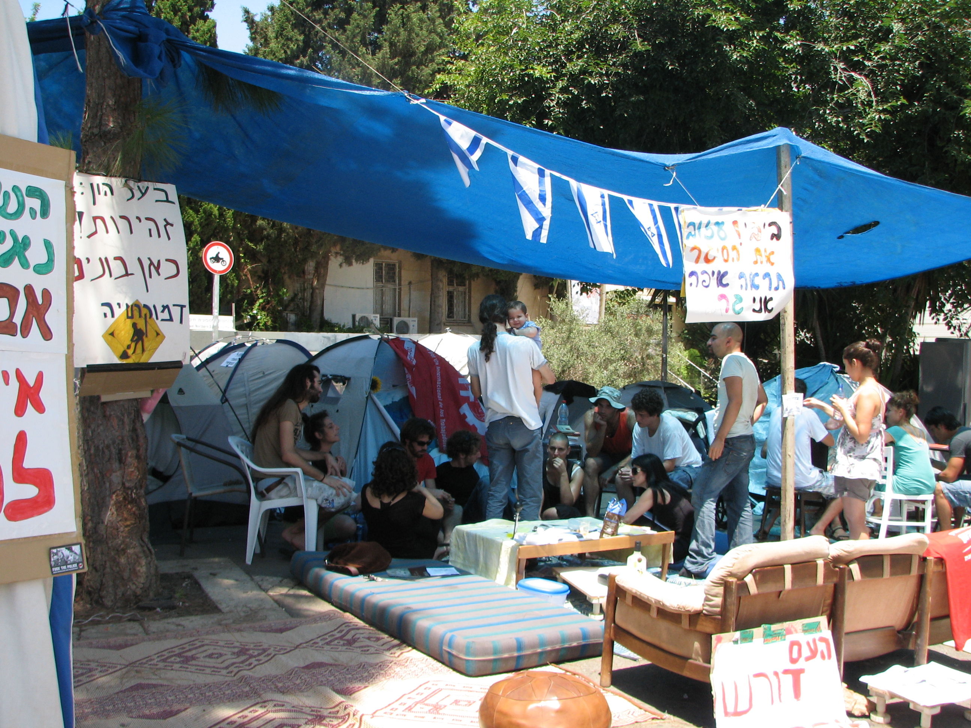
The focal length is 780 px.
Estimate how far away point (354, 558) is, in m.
4.465
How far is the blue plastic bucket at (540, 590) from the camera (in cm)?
420.3
